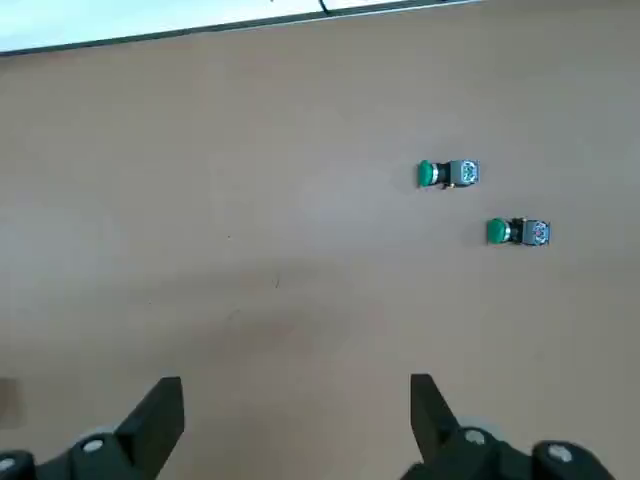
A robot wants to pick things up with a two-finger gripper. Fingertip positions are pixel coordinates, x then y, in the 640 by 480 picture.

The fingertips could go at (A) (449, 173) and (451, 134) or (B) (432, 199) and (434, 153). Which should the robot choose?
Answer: B

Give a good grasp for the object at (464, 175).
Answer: [[445, 194], [446, 156]]

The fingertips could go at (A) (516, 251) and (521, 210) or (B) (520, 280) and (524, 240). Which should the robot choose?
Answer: A

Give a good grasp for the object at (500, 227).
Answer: [[513, 250], [517, 211]]

